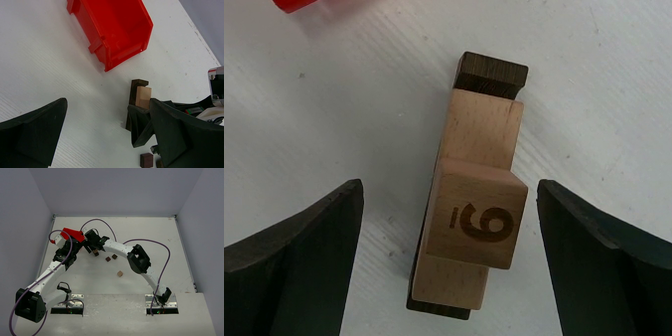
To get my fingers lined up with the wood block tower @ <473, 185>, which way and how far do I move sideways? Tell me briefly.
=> 0.007 m to the right, roughly.
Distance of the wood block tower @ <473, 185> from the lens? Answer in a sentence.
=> The depth is 0.131 m.
